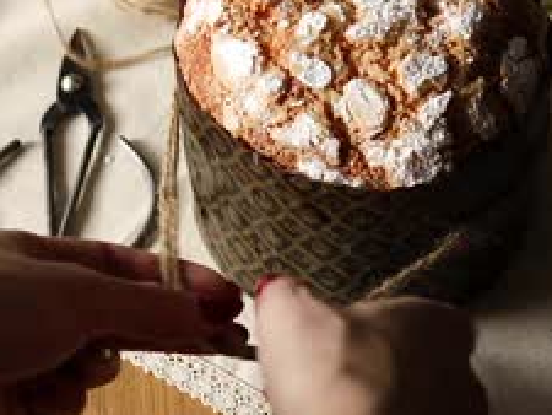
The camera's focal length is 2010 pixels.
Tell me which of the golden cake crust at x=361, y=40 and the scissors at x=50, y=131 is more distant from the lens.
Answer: The scissors, it's more distant.
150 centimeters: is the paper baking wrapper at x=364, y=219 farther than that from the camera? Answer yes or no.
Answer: No
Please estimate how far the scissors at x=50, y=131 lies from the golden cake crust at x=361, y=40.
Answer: 18 centimeters or so.
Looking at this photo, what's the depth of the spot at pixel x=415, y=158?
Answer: Roughly 71 centimeters.
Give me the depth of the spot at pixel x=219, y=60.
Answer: Roughly 72 centimeters.
